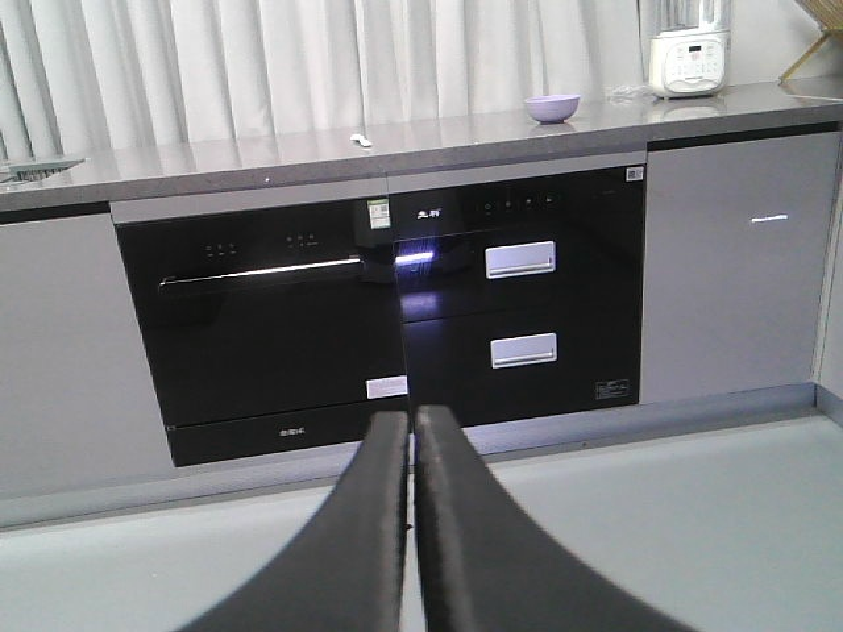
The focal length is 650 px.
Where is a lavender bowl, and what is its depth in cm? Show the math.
Position in the image: (552, 107)
Opposite edges: (527, 109), (576, 109)
Apparent size = 576 − 527 = 49 px
Physical size ≈ 11.5 cm
Depth = focal length × physical size ÷ apparent size = 650 × 11.5 ÷ 49 = 152.6 cm
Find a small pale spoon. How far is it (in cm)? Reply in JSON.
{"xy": [358, 138], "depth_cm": 160.8}
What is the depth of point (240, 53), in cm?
189.5
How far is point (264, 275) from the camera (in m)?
1.450
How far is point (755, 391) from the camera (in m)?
1.731
